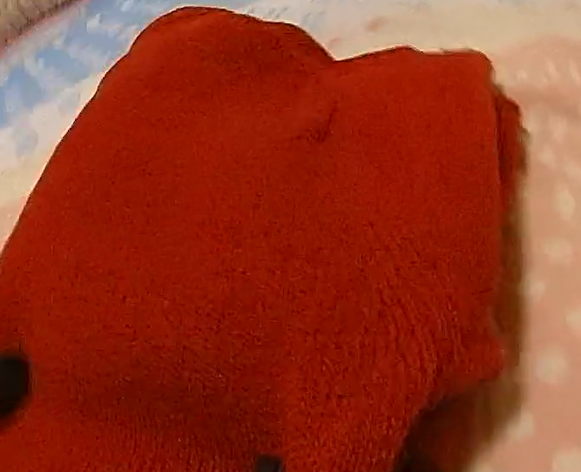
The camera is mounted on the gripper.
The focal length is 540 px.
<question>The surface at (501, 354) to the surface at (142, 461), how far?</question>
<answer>0.096 m</answer>
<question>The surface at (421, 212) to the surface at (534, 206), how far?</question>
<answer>0.060 m</answer>
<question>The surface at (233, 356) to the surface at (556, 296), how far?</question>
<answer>0.095 m</answer>
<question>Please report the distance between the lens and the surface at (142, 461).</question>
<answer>0.128 m</answer>
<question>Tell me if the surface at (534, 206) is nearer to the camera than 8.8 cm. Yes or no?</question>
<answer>no</answer>
